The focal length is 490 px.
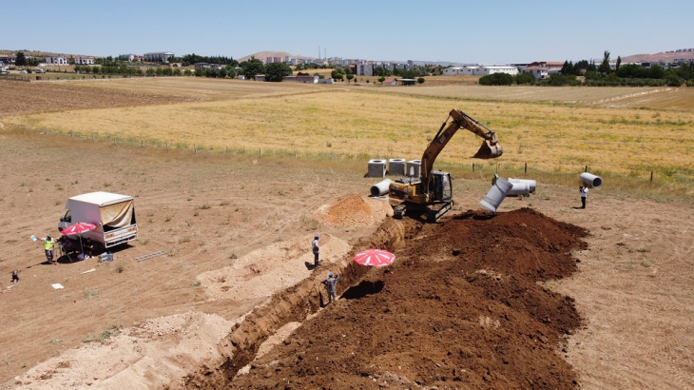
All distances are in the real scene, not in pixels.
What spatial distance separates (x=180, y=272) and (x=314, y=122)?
4671cm

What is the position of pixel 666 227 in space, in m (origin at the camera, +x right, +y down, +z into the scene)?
(14.28, 1.46, 21.94)

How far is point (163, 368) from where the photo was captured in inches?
460

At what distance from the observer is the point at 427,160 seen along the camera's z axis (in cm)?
2214

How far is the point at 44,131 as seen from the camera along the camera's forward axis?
162 ft

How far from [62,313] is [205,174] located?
18799 millimetres

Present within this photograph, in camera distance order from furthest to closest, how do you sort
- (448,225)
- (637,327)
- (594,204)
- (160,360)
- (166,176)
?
(166,176) > (594,204) > (448,225) > (637,327) > (160,360)

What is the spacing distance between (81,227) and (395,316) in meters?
13.0

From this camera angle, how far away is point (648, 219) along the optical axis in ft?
75.8

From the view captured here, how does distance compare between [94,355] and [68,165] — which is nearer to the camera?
[94,355]

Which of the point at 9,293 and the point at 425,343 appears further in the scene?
the point at 9,293

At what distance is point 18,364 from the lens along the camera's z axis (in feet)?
39.6

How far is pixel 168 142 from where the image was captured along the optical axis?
1848 inches

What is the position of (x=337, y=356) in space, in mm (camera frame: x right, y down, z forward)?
(-215, 3839, 11703)

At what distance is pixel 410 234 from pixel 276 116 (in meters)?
48.2

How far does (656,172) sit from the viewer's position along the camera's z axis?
34.8 m

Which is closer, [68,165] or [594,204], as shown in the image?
[594,204]

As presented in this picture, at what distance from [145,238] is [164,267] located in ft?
12.4

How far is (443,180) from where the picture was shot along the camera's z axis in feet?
74.1

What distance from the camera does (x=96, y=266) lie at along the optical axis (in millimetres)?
18562

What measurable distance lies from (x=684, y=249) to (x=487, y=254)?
844cm

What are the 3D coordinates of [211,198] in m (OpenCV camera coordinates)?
(-7.45, 0.18, 27.00)

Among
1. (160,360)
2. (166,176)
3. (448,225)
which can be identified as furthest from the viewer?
(166,176)
